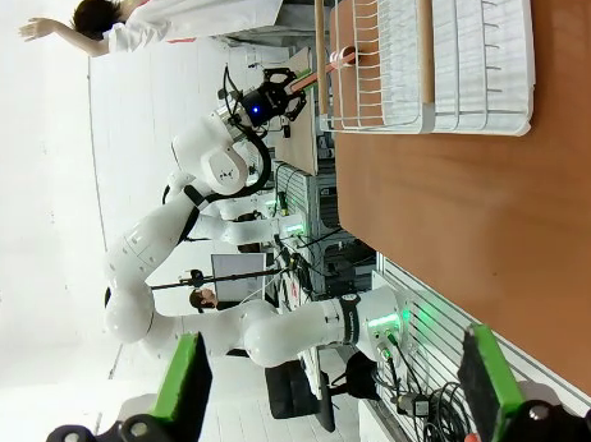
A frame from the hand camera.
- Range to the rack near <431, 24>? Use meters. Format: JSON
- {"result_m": 0.538}
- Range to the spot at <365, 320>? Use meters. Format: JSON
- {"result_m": 1.066}
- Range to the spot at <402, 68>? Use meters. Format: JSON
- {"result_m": 0.789}
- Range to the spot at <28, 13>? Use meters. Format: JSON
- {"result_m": 2.978}
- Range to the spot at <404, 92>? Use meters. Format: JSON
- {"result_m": 0.793}
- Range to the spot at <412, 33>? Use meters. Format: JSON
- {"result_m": 0.725}
